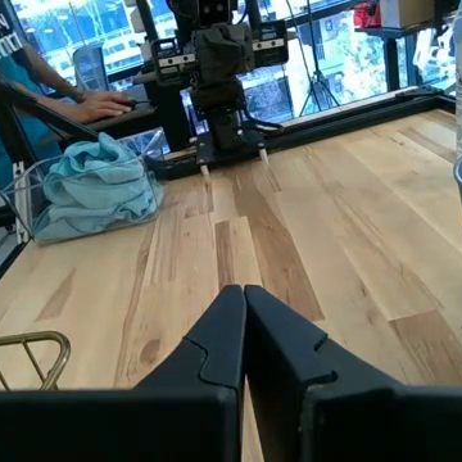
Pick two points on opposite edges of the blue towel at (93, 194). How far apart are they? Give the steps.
Real span: about 14.2 cm
Edges: (81, 142), (102, 229)
Span in pixels = sqrt((102 - 81)^2 + (229 - 142)^2) = 89 px
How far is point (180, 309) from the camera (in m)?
0.41
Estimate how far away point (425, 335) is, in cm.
30.3
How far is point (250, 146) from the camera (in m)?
0.73
